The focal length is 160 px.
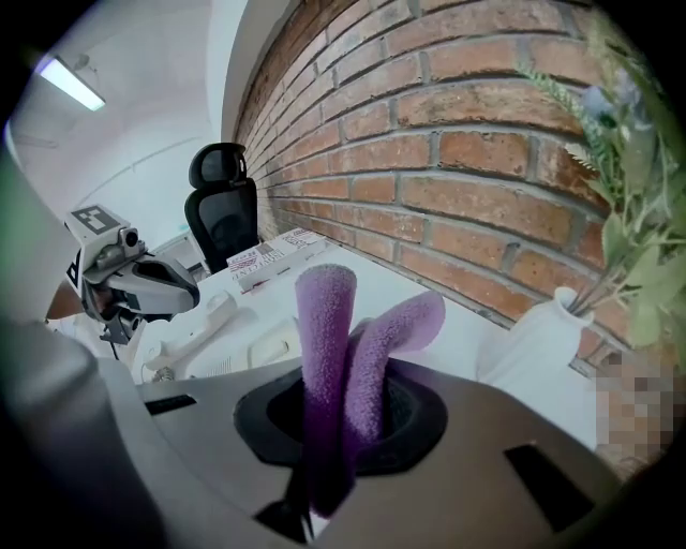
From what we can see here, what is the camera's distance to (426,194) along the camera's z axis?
0.676ft

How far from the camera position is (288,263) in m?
0.383

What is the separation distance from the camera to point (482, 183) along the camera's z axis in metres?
0.141

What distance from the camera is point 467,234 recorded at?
18.3 centimetres

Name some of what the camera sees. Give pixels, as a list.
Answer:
- purple cloth (327, 353)

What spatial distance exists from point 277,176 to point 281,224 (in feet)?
0.929

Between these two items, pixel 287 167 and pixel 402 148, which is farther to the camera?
pixel 287 167

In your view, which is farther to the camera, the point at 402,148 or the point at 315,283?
the point at 402,148

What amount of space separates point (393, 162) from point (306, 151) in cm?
29.1

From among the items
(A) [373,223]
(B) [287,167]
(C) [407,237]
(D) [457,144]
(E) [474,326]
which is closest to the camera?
(D) [457,144]

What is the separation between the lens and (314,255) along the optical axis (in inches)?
16.69

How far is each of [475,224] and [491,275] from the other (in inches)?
2.84

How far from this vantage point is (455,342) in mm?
179

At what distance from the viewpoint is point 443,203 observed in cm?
19.2

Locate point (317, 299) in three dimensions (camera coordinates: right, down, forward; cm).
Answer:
(-1.5, 1.4, 8.7)

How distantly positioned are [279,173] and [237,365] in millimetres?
696

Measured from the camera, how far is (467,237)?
0.185 metres

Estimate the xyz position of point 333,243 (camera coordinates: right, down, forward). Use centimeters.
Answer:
(-3.3, -8.7, 47.5)
